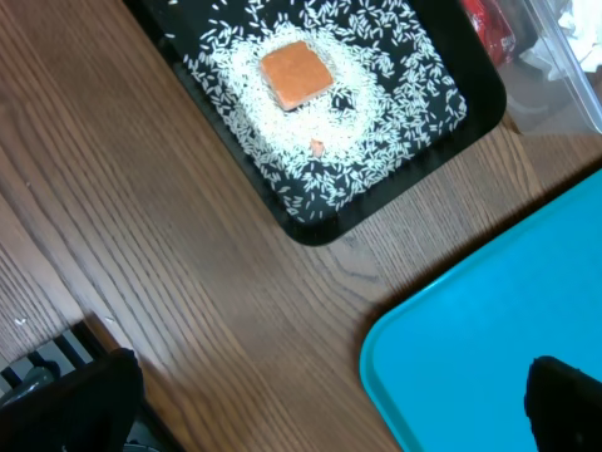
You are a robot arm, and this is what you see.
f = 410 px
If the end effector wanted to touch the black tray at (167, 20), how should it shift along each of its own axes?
left by 11.7 cm, then up by 7.8 cm, then forward by 24.4 cm
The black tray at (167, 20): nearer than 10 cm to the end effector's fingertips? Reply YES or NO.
NO
